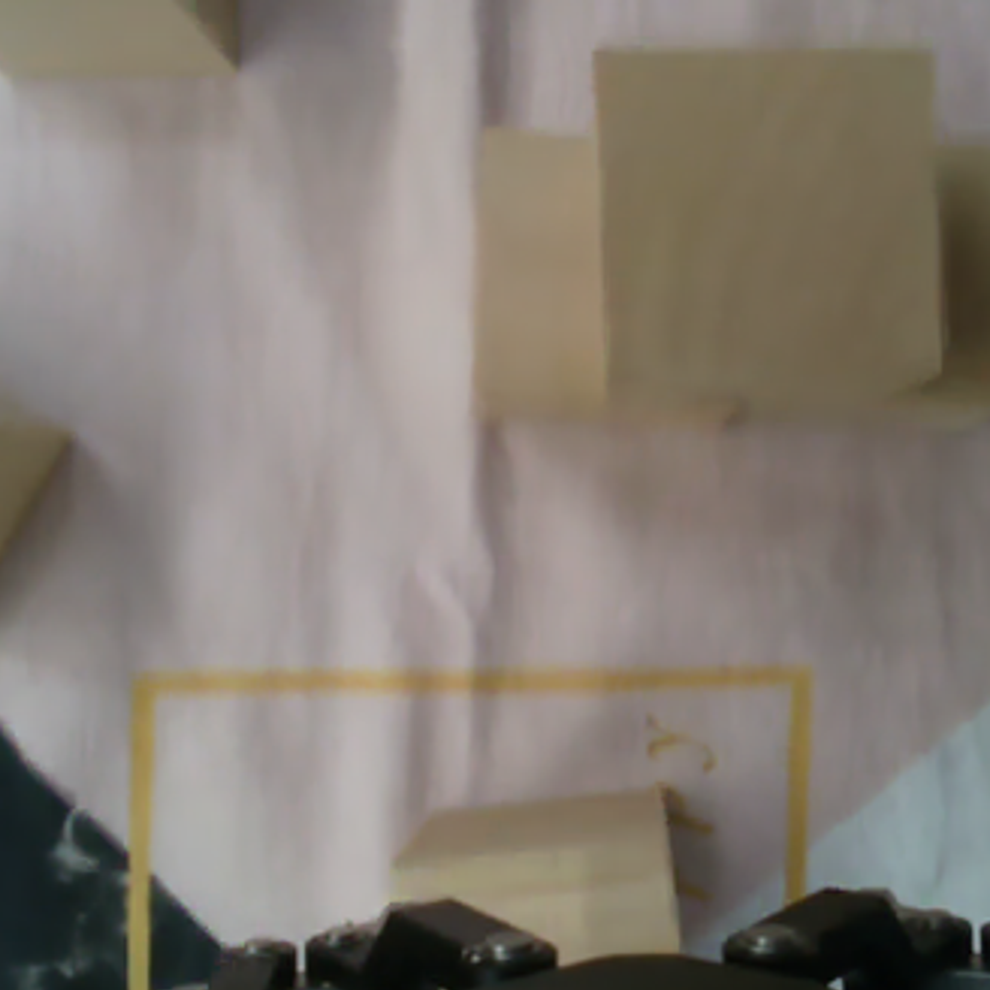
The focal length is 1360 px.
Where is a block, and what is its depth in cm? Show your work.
Location: (556, 864)
Opposite edges: (403, 899), (670, 869)
Size in the image = sqrt((670 - 403)**2 + (899 - 869)**2) = 269 px
Real size ~ 5.8 cm
Distance = focal length * real size / size in the image = 1360 * 5.8 / 269 = 29.3 cm
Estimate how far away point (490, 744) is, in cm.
34.9
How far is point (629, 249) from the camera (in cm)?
23.4
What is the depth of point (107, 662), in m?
0.35
